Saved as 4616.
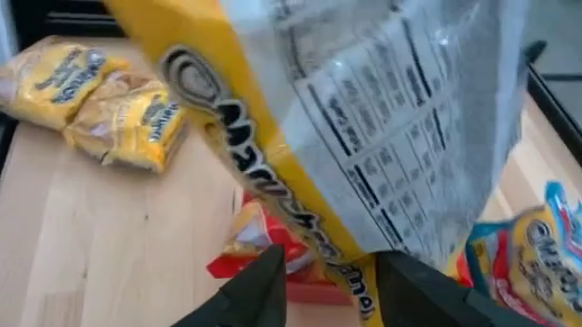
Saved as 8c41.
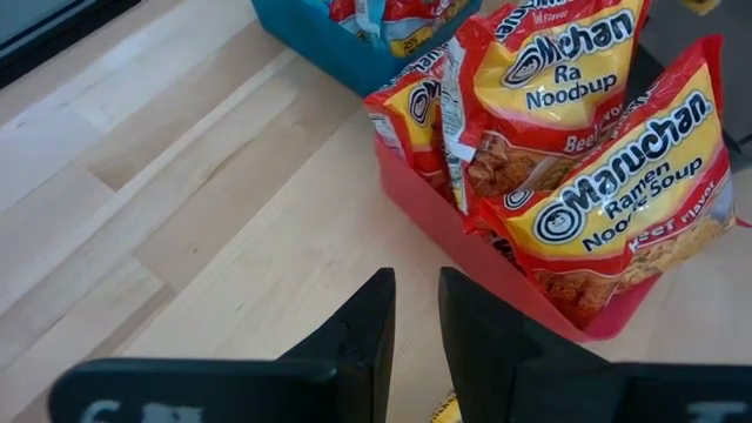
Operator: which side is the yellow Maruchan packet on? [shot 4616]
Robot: left
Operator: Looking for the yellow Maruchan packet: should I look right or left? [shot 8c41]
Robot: right
